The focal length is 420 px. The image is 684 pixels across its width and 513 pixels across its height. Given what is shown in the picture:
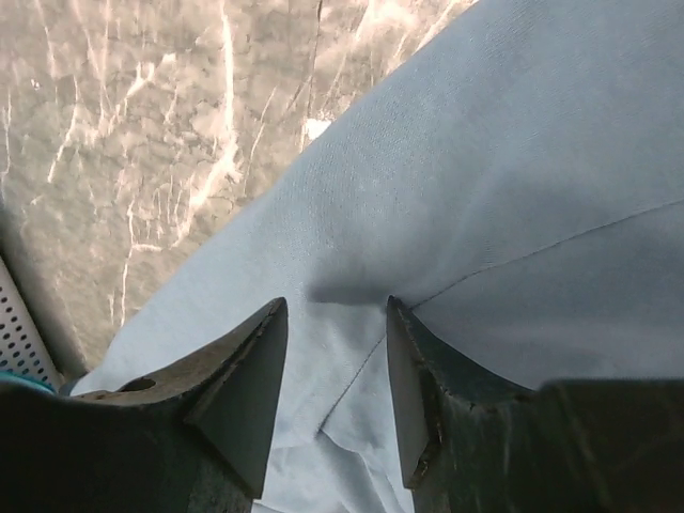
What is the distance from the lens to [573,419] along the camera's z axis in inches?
1.25

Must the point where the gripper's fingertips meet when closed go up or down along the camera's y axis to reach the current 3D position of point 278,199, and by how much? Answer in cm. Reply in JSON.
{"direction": "up", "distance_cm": 3.9}

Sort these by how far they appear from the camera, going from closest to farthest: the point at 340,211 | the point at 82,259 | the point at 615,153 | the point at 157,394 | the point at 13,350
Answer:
the point at 157,394 → the point at 615,153 → the point at 340,211 → the point at 82,259 → the point at 13,350

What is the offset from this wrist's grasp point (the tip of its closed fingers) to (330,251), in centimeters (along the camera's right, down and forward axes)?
(-0.2, -1.9, 1.1)

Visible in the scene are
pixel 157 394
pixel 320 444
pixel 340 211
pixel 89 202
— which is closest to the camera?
pixel 157 394

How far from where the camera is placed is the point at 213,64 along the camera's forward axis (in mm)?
155

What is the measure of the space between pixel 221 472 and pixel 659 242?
115mm

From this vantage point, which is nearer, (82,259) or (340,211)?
(340,211)

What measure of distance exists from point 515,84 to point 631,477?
9.8 cm

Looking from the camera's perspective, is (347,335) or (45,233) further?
(45,233)

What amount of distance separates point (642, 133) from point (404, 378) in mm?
79

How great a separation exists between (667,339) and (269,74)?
0.146 m

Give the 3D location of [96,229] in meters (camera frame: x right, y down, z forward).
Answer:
(-0.161, -0.016, 0.264)

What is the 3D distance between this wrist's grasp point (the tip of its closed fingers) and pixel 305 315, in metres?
0.041

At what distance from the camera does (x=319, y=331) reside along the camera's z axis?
0.188 meters

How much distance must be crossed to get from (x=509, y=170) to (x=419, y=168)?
2.7cm

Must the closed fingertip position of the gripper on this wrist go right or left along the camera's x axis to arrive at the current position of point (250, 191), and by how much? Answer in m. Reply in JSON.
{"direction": "left", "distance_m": 0.036}

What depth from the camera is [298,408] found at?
0.710 ft

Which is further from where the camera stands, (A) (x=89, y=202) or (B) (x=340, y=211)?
(A) (x=89, y=202)

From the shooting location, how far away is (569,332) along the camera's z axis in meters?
0.134

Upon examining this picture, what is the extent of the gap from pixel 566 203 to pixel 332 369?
123 millimetres

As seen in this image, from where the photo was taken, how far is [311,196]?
152 mm

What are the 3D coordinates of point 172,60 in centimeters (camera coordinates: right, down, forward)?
(-7.0, -7.7, 16.4)

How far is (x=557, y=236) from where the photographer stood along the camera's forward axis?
0.124m

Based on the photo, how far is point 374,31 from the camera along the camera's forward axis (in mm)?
118

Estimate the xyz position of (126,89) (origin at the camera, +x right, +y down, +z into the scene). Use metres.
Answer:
(-0.101, -0.074, 0.188)

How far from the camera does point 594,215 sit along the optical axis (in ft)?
0.376
